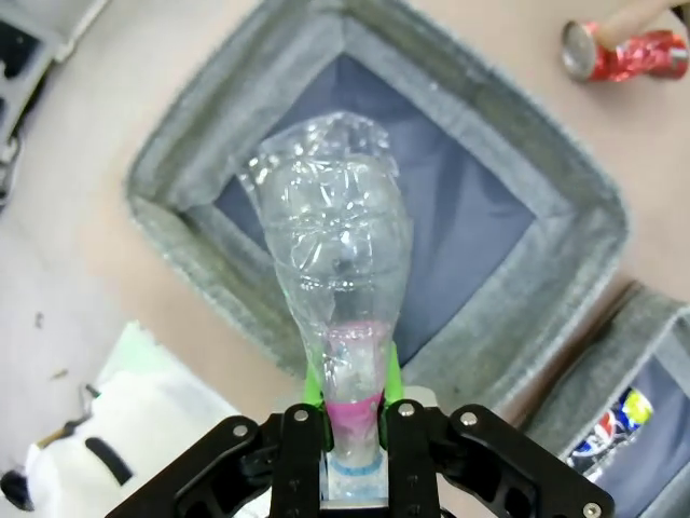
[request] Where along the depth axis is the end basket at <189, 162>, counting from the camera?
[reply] Looks like 11.3 inches.
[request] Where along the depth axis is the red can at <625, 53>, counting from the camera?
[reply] Looks like 9.0 inches.
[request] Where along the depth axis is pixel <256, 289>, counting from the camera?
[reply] Looks like 11.8 inches.
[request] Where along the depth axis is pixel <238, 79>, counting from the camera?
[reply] Looks like 10.4 inches.
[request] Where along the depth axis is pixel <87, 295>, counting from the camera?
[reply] Looks like 50.8 inches.
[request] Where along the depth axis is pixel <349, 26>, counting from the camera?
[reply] Looks like 10.7 inches.
